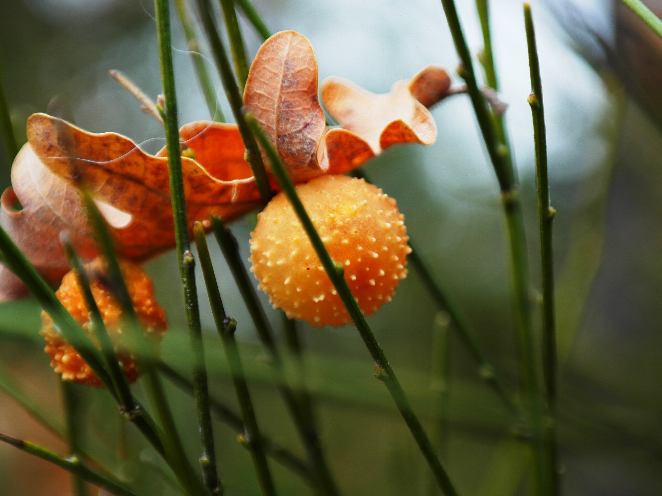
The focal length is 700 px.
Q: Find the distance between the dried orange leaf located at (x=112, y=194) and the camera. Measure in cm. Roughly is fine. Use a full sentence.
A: As far as I can tell, the dried orange leaf located at (x=112, y=194) is 8 cm from the camera.
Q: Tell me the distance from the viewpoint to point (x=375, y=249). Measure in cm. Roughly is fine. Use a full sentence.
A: From the viewpoint of this photo, point (x=375, y=249) is 8 cm away.
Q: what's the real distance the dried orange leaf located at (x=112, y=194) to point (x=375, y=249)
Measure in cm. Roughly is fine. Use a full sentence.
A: The straight-line distance between the dried orange leaf located at (x=112, y=194) and point (x=375, y=249) is 3 cm.
